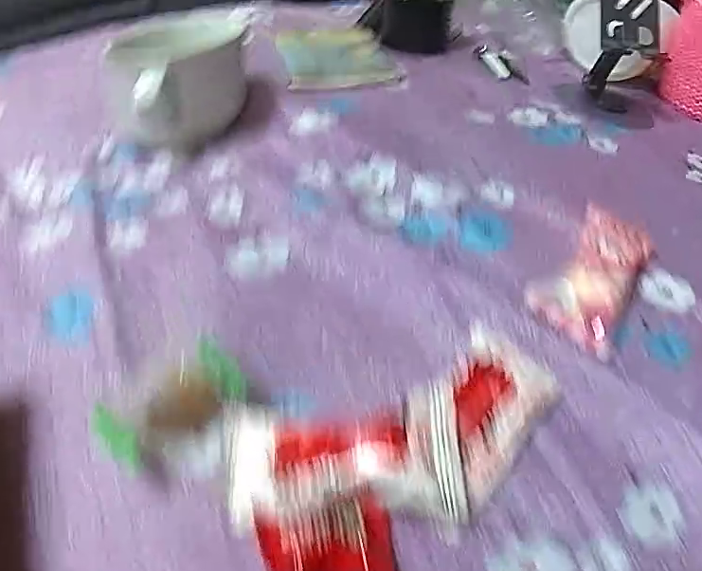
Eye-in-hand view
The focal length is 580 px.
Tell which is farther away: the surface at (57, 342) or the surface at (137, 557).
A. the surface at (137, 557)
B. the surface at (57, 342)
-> B
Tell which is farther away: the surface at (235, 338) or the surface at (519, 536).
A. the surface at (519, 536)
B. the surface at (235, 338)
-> B
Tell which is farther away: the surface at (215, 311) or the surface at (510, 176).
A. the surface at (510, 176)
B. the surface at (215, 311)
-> A
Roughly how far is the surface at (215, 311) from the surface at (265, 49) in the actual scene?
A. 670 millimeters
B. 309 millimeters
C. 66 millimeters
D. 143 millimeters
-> B
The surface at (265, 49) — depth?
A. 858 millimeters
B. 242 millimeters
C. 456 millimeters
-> C
